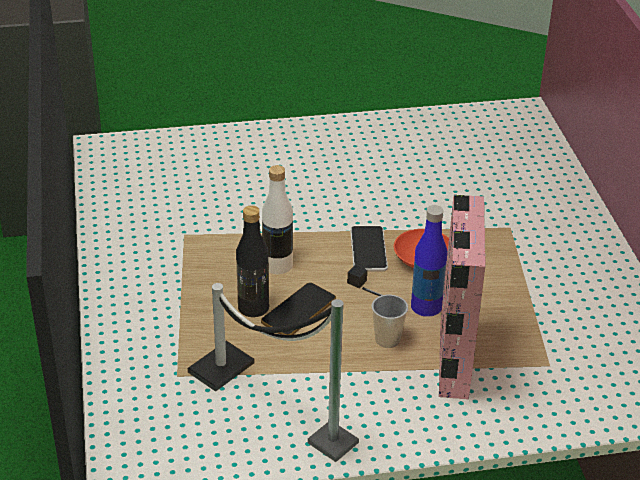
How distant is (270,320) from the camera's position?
2.338 meters

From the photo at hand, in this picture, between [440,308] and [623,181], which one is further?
[623,181]

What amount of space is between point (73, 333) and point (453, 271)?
736mm

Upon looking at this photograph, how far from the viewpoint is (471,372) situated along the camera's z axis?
7.063 ft

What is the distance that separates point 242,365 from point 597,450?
0.637m

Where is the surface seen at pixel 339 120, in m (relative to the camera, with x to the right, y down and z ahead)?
(0.045, -0.279, 2.902)

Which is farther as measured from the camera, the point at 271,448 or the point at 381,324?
the point at 381,324

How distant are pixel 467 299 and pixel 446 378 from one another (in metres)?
0.185

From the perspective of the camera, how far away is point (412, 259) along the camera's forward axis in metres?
2.494

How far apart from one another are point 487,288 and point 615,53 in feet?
1.814

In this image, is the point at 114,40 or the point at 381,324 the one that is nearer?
the point at 381,324

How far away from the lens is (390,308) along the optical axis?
2301 mm

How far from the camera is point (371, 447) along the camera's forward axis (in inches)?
82.84

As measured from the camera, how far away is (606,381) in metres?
2.237

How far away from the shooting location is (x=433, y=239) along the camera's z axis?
2267mm

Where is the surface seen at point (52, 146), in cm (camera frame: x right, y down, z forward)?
(-47.5, -16.6, 221.0)

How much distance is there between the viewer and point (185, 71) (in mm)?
4390
